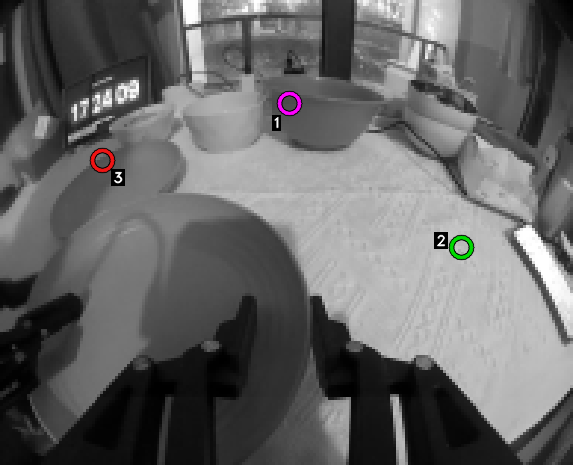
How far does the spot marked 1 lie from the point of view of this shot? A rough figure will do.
~23 cm

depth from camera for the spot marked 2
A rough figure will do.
~18 cm

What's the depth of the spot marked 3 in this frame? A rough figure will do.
~26 cm

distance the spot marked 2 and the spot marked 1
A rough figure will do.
~23 cm

